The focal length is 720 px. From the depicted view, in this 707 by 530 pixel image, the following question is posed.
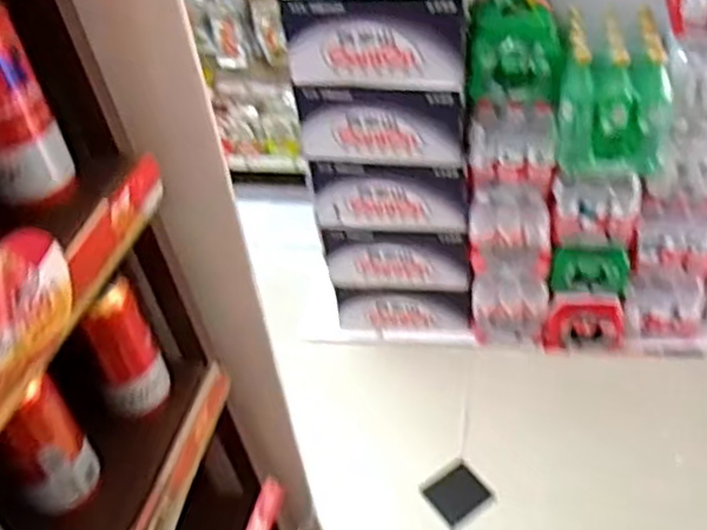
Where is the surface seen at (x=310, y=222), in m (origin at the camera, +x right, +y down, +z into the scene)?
(-0.105, -0.116, 1.946)

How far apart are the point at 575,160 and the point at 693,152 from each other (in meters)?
0.25

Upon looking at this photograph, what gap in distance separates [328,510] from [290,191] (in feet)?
3.95

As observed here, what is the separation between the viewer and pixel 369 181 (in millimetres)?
1594

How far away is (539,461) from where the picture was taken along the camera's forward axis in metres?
1.60

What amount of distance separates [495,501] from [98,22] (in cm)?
126.1

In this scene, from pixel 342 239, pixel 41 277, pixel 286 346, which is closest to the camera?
pixel 41 277

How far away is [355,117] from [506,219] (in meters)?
0.41

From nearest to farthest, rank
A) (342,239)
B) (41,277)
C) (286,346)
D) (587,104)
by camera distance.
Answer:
(41,277) → (587,104) → (342,239) → (286,346)

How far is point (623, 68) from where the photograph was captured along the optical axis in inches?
49.96

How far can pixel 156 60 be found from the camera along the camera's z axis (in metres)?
0.65

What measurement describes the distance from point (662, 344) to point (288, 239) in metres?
0.99

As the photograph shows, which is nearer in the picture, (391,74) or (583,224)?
(391,74)

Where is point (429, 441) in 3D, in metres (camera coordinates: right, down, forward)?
(0.180, 0.400, 1.666)

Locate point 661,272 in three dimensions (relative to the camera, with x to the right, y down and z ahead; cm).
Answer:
(73.1, 1.9, 163.2)

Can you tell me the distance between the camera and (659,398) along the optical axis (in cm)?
169.0

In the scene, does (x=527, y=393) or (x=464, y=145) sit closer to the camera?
(x=464, y=145)

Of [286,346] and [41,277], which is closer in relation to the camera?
[41,277]

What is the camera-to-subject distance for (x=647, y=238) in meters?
1.57

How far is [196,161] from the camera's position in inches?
28.05

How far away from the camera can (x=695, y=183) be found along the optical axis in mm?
1450

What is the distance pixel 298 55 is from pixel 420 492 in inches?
36.64

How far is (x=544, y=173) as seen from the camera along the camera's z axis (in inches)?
59.36
